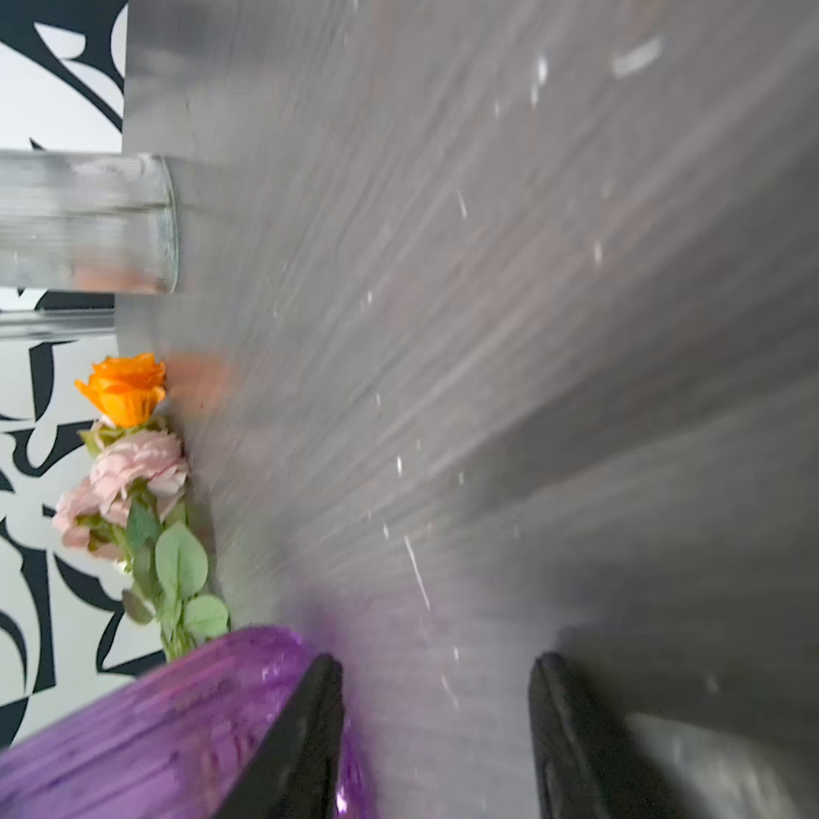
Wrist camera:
right shift needed to reach the purple vase? Yes or no?
No.
Along the approach axis, how far is the purple vase ahead of the jaws, in inches?
The purple vase: 1 inch.
Find how much the purple vase is above or below the end effector axis, per the wrist camera. Use inches.
3 inches down relative to the gripper axis.
